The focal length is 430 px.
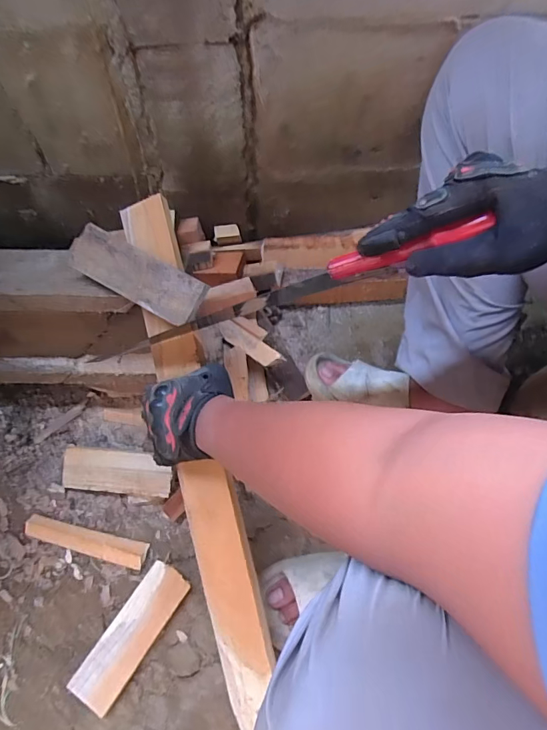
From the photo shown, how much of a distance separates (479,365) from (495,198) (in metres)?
0.309

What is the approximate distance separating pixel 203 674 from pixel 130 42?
0.798 m

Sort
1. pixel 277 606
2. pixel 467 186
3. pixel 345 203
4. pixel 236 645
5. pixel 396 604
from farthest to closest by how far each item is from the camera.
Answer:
pixel 345 203
pixel 277 606
pixel 236 645
pixel 467 186
pixel 396 604

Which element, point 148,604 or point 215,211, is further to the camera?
point 215,211

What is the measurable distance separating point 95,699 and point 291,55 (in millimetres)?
836

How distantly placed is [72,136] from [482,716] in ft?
2.495

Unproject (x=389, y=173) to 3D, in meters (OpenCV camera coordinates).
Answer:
(0.186, -0.306, 0.689)

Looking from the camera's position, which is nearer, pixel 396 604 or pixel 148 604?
pixel 396 604

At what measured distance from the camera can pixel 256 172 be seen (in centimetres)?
68.0

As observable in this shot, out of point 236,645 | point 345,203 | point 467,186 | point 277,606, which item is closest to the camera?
point 467,186

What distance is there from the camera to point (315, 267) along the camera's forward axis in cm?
74.6

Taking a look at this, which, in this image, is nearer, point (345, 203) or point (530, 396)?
point (530, 396)

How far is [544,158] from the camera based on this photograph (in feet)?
1.372

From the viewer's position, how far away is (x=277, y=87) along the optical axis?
1.860 ft

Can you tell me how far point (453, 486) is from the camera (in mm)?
168

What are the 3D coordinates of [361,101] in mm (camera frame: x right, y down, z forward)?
(119, -357, 582)

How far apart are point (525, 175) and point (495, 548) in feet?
0.931

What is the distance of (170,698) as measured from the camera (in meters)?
0.549

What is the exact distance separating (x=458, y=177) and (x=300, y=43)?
0.340 m

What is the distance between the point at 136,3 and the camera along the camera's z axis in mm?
484

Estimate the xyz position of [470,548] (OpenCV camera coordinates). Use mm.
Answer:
(70, 65, 152)

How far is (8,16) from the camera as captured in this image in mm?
503

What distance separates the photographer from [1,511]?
0.638 meters
